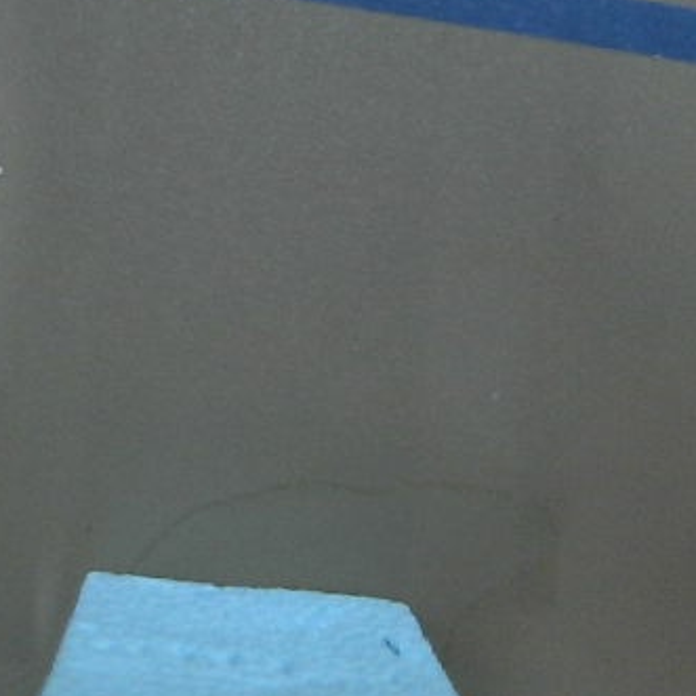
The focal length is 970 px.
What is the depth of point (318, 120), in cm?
18.0
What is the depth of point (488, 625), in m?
0.179
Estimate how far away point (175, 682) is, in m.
0.135
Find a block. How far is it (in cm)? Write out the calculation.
Position in the image: (160, 659)
Edges: (57, 657), (434, 657)
Span in pixels = 434 - 57 = 377 px
True span ≈ 5.9 cm
Distance from the camera = focal length × true span / span in pixels = 970 × 5.9 / 377 = 15.2 cm
